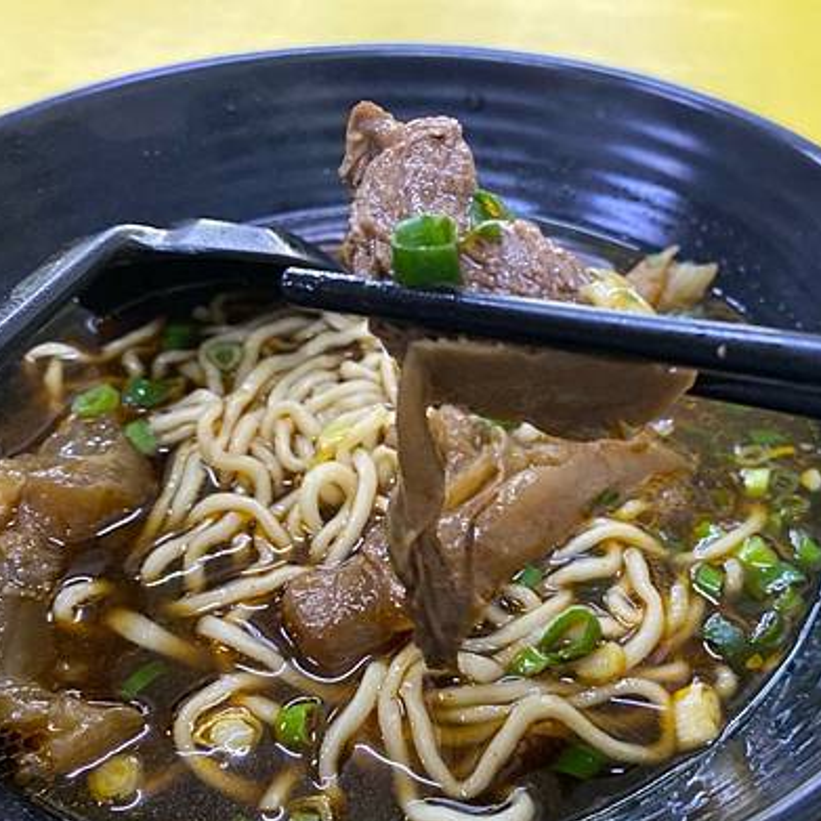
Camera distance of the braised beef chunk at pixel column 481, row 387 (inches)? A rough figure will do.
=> 9 in
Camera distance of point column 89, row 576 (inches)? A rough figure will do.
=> 11 in
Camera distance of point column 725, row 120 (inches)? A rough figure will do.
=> 13 in
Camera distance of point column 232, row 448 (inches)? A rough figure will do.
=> 12 in
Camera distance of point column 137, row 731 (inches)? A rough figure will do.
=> 10 in
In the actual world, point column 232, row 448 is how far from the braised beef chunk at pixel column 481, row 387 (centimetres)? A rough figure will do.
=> 8 cm
